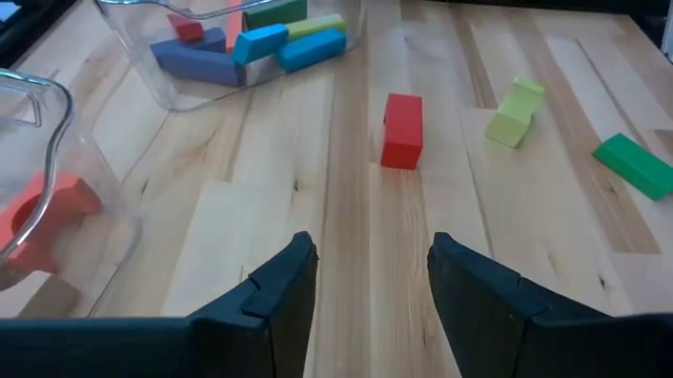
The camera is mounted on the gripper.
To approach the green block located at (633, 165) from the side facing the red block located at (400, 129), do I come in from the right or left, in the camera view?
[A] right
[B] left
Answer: [B]
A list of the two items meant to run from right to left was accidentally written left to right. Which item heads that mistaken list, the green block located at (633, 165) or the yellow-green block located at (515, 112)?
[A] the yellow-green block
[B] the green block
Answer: [A]
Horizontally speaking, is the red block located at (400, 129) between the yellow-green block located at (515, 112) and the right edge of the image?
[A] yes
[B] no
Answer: [B]
